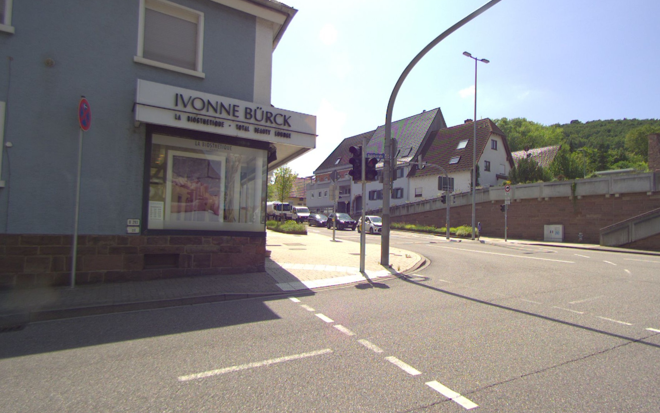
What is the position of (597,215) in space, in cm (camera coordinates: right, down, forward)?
(2021, 64, 2729)

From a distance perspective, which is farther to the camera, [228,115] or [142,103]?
[228,115]

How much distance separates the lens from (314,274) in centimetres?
881

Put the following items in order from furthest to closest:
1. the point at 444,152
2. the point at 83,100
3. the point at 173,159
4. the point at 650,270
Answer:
the point at 444,152 > the point at 650,270 > the point at 173,159 > the point at 83,100

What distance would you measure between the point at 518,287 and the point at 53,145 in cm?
967

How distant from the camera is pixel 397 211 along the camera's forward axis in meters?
46.0

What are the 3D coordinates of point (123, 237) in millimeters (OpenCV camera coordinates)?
(-4254, 610, 7852)

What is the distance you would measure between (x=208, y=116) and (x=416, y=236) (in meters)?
19.9

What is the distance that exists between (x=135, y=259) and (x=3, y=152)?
113 inches

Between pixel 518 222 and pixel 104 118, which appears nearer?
pixel 104 118

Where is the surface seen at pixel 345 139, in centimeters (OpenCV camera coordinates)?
(309, -1225, 7143)

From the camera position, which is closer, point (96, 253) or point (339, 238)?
point (96, 253)

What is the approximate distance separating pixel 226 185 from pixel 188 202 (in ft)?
3.32

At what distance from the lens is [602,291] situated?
737 centimetres

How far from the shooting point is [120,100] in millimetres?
7917

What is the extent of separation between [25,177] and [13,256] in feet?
4.52

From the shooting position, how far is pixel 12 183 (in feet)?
23.0

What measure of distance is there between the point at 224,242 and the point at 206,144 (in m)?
2.24

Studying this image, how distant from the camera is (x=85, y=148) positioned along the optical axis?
7.59 meters

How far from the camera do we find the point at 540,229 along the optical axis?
30935 mm

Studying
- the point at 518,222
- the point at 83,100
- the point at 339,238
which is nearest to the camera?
the point at 83,100

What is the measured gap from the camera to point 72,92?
749 cm

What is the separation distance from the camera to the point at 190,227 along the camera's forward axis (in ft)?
28.1
